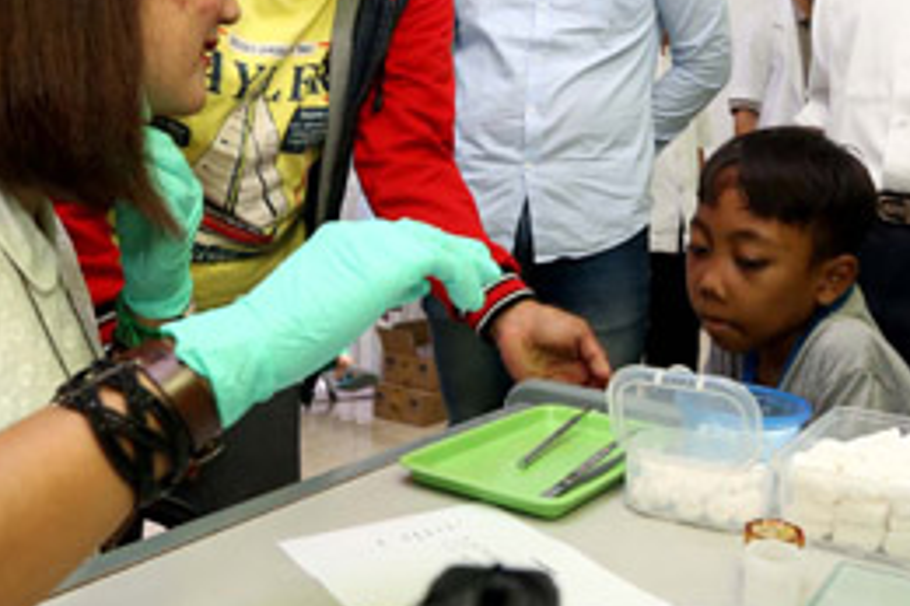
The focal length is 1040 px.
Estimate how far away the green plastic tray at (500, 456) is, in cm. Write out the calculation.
Edges: (412, 483), (608, 415)
Physical size ≈ 20.6 cm
Size in the image = √((608 − 412)² + (483 − 415)²) = 207 px
Distance = focal length × physical size ÷ size in the image = 1040 × 20.6 ÷ 207 = 103.5 cm
